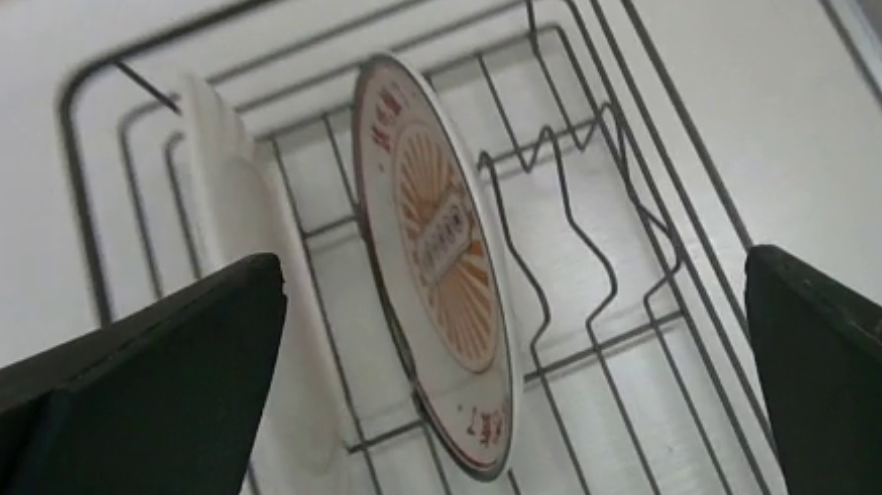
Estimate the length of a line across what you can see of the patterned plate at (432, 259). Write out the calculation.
Actual size ≈ 17.4 cm
Opposite edges: (368, 62), (504, 470)
Size in the image = sqrt((504 - 368)^2 + (470 - 62)^2) = 430 px
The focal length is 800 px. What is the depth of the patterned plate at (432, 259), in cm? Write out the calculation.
Depth = focal length * actual size / size in the image = 800 * 17.4 / 430 = 32.4 cm
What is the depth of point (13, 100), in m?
0.47
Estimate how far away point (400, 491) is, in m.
0.39
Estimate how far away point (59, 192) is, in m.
0.45
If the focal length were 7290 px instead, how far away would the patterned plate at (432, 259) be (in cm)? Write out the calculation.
Depth = focal length * actual size / size in the image = 7290 * 17.4 / 430 = 295.0 cm
